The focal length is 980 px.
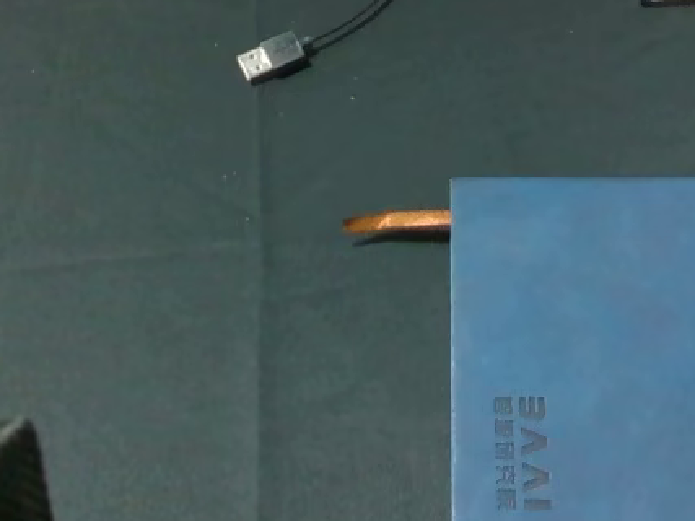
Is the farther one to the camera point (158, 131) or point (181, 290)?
point (158, 131)

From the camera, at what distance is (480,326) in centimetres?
37.2

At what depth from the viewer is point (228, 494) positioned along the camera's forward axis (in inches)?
14.14

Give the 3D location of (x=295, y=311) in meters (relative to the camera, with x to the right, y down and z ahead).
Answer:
(-0.021, 0.020, 0.397)

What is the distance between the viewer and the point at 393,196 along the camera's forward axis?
423 mm

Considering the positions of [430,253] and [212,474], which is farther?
[430,253]

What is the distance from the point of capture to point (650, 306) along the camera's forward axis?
0.370 metres

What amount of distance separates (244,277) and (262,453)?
76 mm

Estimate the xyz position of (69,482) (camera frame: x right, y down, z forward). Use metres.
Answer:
(-0.100, 0.080, 0.368)

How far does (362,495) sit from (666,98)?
226 millimetres

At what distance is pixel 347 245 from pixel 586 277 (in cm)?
9.9

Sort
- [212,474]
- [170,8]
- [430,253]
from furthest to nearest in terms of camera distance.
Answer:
1. [170,8]
2. [430,253]
3. [212,474]

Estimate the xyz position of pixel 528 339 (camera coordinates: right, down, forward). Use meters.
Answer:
(0.068, 0.030, 0.367)

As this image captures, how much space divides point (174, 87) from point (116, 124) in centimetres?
3.2

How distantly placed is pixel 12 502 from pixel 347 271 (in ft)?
0.959

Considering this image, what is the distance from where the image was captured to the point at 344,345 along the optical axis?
15.23 inches

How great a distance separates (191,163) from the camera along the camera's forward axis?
44.1cm

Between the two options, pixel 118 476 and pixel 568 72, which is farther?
pixel 568 72

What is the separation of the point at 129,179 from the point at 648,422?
240 mm

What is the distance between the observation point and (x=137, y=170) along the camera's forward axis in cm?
44.2

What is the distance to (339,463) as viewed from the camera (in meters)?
0.361

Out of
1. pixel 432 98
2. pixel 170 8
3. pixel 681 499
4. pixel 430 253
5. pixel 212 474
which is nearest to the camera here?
pixel 681 499

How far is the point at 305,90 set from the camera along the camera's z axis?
45.8cm
